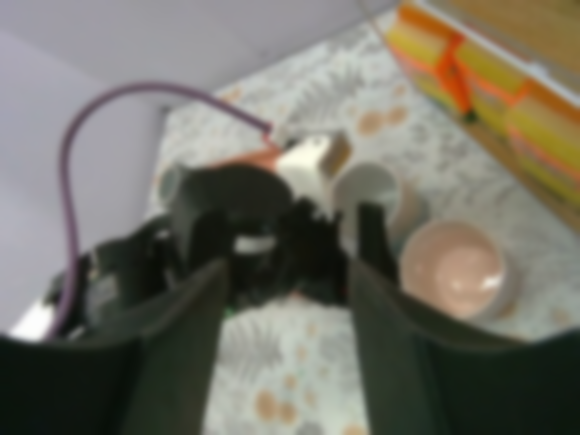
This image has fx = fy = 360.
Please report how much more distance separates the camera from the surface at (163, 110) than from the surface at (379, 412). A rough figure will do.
approx. 88cm
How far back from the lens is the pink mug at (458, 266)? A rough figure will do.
approx. 38cm
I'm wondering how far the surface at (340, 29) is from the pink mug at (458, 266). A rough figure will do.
approx. 45cm
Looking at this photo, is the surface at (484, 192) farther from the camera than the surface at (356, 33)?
no
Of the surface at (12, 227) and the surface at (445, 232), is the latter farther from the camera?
no
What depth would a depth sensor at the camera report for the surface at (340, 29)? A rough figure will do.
approx. 60cm
